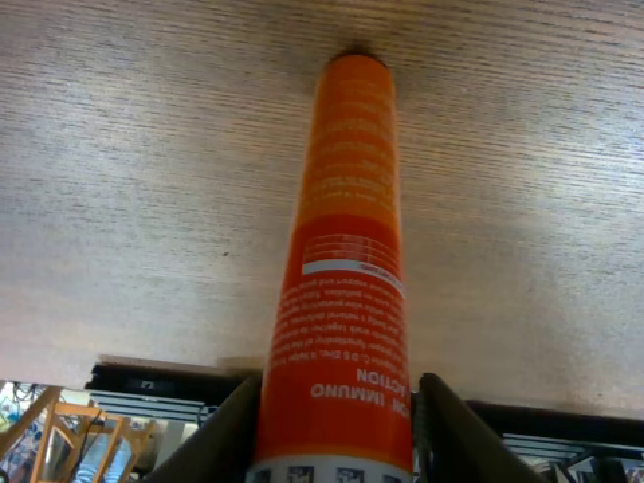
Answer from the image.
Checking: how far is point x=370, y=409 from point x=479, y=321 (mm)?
206 millimetres
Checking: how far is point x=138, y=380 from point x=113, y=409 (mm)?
45 millimetres
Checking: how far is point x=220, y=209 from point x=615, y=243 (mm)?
185 millimetres
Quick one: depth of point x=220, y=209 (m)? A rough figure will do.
0.21 metres
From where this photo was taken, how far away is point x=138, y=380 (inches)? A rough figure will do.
14 inches
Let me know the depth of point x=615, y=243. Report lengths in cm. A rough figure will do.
19 centimetres
